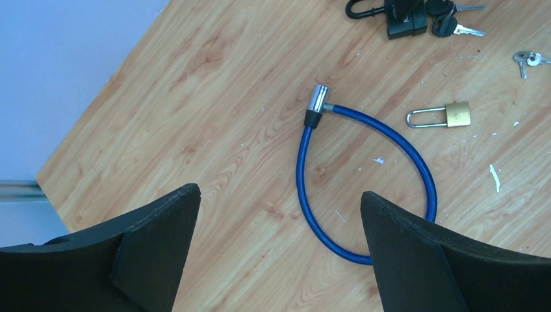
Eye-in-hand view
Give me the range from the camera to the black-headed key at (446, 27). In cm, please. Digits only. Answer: 36.8
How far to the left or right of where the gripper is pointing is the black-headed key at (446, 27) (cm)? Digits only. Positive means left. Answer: -21.6
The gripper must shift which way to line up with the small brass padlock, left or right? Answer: right
